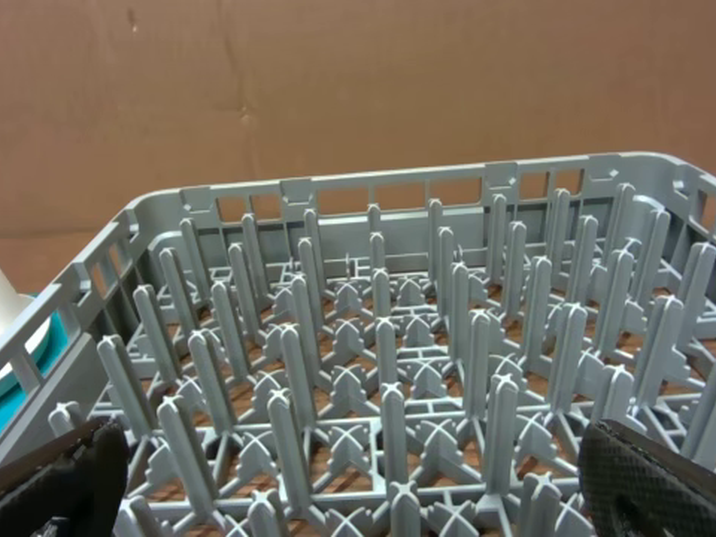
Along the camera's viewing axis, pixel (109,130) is 58.3 centimeters out.
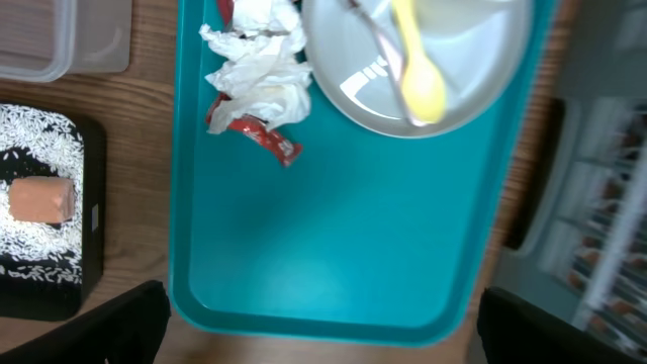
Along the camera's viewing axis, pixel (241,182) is 30.7 centimeters out.
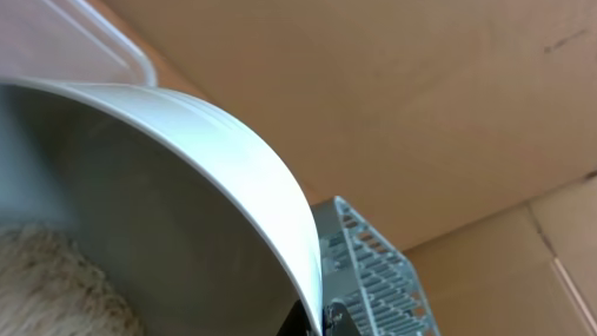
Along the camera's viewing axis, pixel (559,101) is 78.6 centimeters out.
